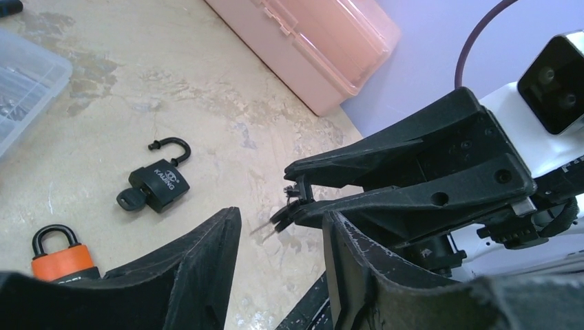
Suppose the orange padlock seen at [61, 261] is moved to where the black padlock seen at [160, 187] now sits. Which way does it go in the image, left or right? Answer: right
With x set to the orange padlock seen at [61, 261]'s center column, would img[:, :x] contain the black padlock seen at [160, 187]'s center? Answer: no
